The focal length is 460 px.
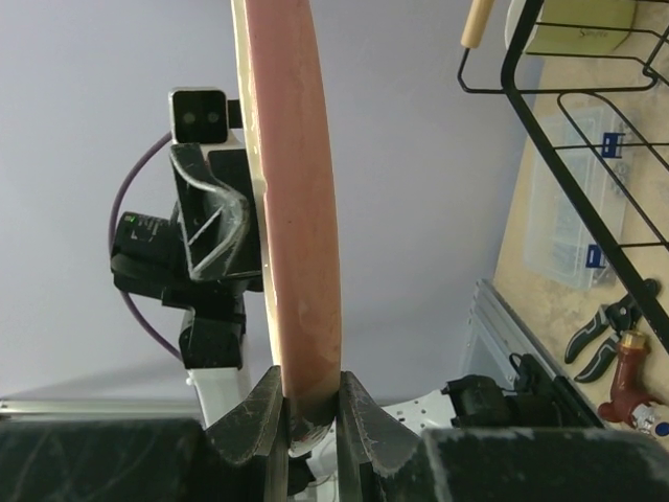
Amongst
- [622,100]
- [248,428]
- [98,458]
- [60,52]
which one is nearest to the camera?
[98,458]

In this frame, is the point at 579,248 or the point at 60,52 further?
the point at 60,52

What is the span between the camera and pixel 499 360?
0.77m

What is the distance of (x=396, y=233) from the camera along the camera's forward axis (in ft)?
2.62

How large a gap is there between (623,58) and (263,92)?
54.5 centimetres

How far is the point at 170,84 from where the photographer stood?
2.150 ft

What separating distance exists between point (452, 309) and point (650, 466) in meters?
0.87

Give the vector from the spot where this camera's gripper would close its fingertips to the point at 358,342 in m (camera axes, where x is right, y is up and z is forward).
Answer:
(0.052, -0.142, 0.749)

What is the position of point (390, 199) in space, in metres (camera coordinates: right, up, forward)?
(0.094, 0.088, 0.772)

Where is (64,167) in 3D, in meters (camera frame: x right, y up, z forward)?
(-0.423, 0.130, 0.693)

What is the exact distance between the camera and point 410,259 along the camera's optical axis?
32.37 inches

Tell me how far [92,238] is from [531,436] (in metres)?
0.82

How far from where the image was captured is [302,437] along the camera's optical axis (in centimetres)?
11.7

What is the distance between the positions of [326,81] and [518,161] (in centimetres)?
34.0

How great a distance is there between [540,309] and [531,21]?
39.8cm

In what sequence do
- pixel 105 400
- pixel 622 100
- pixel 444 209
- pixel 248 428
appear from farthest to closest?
pixel 105 400
pixel 444 209
pixel 622 100
pixel 248 428

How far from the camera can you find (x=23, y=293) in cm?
77.9

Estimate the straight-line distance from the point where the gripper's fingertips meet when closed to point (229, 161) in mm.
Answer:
224

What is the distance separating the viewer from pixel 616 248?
0.32 m

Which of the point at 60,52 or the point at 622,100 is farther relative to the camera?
the point at 60,52

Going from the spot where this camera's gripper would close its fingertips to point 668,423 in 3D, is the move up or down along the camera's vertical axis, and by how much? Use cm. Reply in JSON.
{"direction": "down", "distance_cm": 12.3}

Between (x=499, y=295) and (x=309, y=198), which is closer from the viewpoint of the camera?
(x=309, y=198)

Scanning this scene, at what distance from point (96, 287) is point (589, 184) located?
2.511 feet

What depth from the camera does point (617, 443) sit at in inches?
1.29

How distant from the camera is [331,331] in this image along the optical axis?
10.9cm

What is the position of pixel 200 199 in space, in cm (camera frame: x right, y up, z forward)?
(-9.1, 3.5, 30.4)

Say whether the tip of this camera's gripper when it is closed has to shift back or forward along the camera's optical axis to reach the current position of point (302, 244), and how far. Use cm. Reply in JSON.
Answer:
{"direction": "back", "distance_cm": 4.5}
